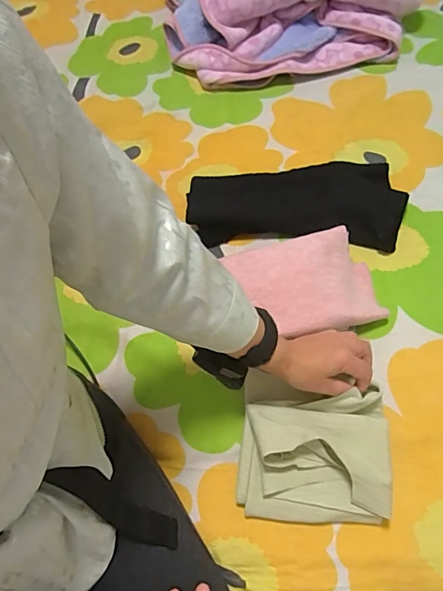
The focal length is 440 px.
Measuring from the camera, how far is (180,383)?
24.97 inches

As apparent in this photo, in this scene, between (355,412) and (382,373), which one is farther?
(382,373)

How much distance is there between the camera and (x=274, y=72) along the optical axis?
93.3cm

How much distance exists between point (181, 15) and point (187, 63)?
102 millimetres

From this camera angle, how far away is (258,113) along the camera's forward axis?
91.9 centimetres

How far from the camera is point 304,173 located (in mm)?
796

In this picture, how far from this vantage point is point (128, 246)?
1.068 ft

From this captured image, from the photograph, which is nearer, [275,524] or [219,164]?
[275,524]

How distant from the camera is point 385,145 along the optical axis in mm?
840

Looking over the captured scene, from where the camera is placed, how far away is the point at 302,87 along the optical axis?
942 mm

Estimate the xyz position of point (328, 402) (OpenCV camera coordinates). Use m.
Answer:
(0.137, 0.137, 0.562)

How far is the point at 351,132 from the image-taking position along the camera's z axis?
87.4cm

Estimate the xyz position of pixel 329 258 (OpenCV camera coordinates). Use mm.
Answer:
(157, -53, 640)

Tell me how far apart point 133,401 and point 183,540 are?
0.197 m

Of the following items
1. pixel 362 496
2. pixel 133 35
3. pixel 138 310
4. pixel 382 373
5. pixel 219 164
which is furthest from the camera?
pixel 133 35

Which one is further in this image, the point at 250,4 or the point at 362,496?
the point at 250,4

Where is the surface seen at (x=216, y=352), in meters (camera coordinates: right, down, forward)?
(-0.005, 0.065, 0.504)

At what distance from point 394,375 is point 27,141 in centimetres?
55.3

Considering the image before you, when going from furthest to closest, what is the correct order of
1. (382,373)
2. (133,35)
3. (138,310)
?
(133,35) > (382,373) > (138,310)

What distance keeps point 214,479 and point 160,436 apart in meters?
0.090

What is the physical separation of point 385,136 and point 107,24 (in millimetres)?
769

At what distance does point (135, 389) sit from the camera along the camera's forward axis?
0.633 m

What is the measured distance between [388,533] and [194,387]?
30.4 centimetres
